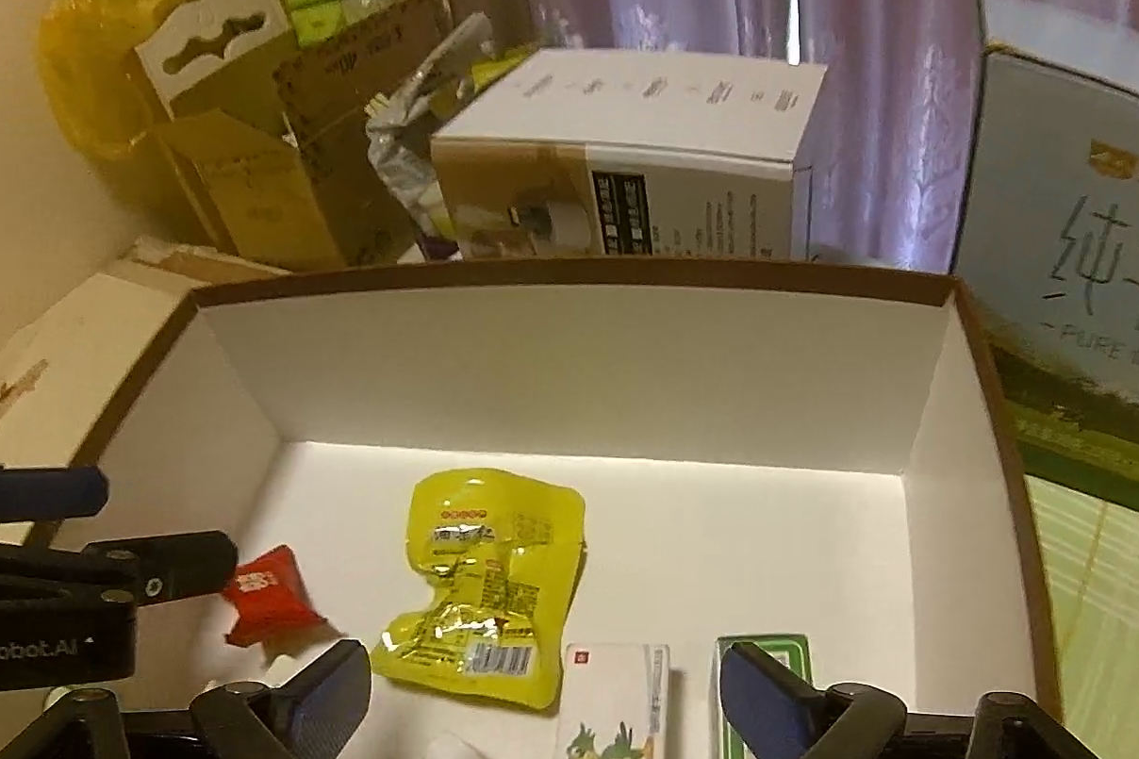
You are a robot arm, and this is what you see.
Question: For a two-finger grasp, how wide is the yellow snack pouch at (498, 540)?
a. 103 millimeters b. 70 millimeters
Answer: b

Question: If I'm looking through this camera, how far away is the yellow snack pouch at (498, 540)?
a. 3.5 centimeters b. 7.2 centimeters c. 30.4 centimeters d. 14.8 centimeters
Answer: c

